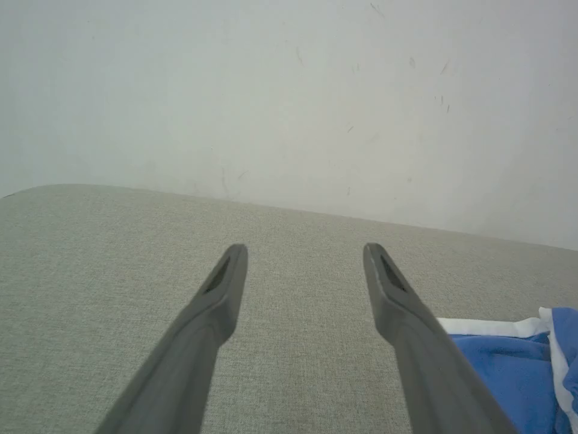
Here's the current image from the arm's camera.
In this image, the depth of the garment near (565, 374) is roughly 20.5 centimeters.
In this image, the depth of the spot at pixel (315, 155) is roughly 60.0 centimeters.
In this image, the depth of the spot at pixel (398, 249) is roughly 39.5 centimeters.
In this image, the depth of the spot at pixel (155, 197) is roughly 45.3 centimeters.
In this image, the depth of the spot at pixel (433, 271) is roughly 35.4 centimeters.
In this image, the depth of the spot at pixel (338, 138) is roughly 58.2 centimeters.
